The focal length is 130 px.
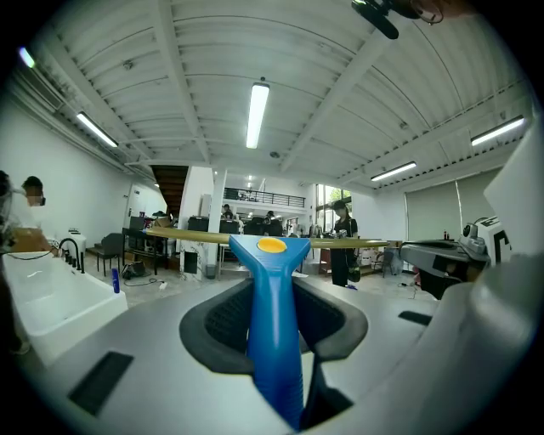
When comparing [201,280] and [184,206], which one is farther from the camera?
[184,206]

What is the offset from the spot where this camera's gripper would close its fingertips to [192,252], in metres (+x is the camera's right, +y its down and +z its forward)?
(-1.684, 0.749, 2.334)

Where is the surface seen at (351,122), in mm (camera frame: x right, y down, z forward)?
(1407, -1629, 1775)

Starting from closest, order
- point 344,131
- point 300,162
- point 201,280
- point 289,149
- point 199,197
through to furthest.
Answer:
point 344,131, point 201,280, point 289,149, point 300,162, point 199,197

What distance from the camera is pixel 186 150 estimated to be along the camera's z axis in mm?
2939

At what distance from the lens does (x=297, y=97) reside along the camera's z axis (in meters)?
1.497

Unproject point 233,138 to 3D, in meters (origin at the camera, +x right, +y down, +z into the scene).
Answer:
(-0.854, -1.710, 2.593)

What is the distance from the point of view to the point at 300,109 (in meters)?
1.712

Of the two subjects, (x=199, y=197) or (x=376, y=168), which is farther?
(x=199, y=197)

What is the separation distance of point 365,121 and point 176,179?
530.2 cm

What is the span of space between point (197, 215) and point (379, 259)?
6.310m

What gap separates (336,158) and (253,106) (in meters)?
2.458

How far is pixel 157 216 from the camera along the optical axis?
11.612 feet

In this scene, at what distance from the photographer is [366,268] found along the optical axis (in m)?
3.437

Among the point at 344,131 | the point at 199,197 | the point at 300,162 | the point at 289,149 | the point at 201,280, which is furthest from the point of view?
the point at 199,197

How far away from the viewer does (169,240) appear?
296.2 cm

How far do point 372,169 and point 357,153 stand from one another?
2.613 ft

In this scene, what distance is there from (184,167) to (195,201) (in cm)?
116.4

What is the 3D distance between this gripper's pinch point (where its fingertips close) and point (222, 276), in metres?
3.356

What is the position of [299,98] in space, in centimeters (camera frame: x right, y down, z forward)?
(41.6, -173.7, 150.5)

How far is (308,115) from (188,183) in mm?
3416

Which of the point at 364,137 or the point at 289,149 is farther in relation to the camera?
the point at 289,149

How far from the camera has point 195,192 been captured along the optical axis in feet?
12.611

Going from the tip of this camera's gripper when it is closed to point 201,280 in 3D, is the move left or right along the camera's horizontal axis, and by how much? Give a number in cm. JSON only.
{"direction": "left", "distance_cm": 154.5}

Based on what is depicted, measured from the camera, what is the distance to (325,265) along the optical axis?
334.4cm

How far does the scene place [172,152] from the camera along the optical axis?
9.705 feet

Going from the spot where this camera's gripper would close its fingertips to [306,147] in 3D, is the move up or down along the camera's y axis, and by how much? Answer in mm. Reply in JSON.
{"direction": "up", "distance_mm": 1610}
